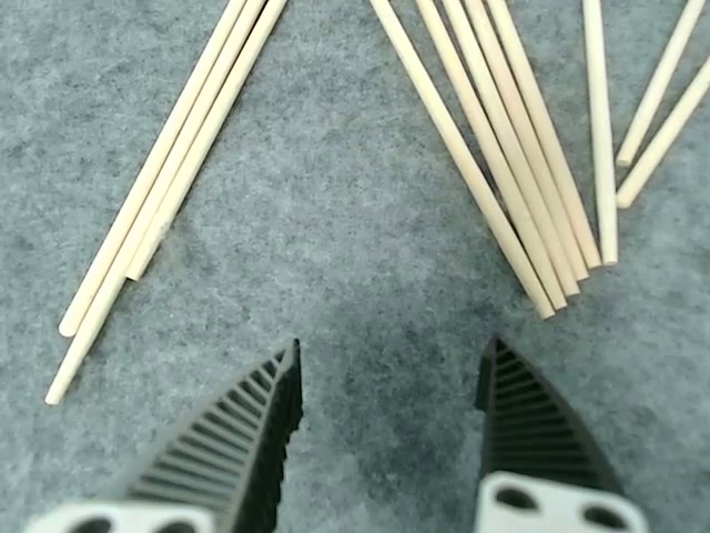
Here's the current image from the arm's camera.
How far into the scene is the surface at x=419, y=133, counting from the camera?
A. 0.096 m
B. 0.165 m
B
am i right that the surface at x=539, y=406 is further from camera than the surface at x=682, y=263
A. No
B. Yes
A
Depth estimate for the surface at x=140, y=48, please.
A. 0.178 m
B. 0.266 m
A
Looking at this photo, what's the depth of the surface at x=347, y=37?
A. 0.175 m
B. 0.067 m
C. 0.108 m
A
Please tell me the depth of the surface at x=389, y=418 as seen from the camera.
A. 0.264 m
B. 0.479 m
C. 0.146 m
C
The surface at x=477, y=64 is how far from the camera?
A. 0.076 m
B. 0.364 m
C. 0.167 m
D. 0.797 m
C
